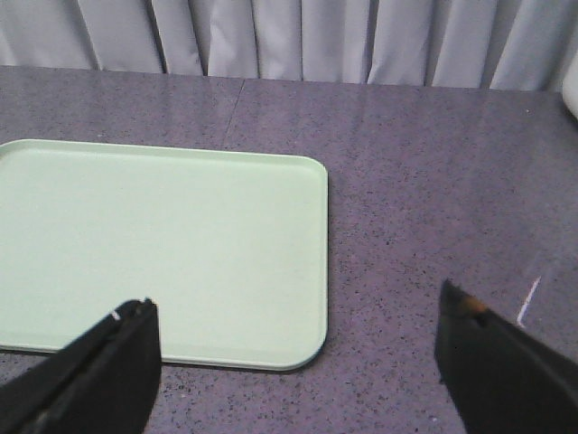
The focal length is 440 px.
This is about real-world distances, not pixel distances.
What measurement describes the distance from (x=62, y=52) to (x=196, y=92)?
0.237m

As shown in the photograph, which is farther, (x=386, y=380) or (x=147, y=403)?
(x=386, y=380)

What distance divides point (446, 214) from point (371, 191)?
3.15 inches

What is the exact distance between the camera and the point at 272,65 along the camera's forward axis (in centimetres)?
70.4

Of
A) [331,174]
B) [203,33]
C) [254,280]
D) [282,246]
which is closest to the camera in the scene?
[254,280]

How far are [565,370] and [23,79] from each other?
79.1 centimetres

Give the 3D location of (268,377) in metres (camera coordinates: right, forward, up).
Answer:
(-0.012, 0.313, -0.120)

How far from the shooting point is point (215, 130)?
1.901 feet

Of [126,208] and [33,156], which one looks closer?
[126,208]

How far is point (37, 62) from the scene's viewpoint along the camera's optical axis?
72.5cm

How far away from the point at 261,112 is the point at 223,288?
1.047 feet

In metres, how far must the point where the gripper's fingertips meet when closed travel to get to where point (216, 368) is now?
0.224

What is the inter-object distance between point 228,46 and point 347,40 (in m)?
0.182

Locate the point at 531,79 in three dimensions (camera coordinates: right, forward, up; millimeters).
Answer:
(373, 682, 193)

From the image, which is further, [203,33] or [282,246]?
[203,33]

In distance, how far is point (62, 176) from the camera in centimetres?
48.4

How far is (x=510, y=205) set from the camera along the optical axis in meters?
0.468

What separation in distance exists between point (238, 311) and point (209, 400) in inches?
2.83

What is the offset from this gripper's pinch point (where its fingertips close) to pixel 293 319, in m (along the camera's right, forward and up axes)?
(0.002, 0.232, -0.056)

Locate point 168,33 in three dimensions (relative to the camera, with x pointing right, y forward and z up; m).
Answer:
(-0.179, 0.682, 0.262)

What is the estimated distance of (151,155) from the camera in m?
0.517

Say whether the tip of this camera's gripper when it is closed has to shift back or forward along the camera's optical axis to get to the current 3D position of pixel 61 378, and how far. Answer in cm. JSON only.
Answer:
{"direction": "back", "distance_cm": 3.9}

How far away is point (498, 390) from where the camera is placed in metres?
0.085

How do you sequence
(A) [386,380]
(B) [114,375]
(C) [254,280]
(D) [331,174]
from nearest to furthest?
(B) [114,375] → (A) [386,380] → (C) [254,280] → (D) [331,174]

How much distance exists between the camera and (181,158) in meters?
0.515

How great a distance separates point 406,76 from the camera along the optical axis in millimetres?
694

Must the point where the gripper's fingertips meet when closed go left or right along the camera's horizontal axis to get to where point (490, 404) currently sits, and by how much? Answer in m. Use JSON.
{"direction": "right", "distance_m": 0.037}
